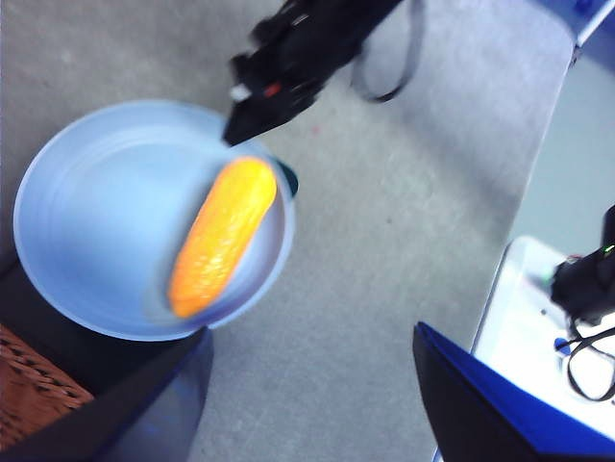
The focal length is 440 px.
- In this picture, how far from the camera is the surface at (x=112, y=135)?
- 0.407 m.
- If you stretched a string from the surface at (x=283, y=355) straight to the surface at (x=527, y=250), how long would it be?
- 0.304 m.
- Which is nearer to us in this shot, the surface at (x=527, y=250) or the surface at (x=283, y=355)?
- The surface at (x=283, y=355).
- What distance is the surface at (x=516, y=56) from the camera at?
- 0.656 m.
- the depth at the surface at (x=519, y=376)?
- 0.426 m.
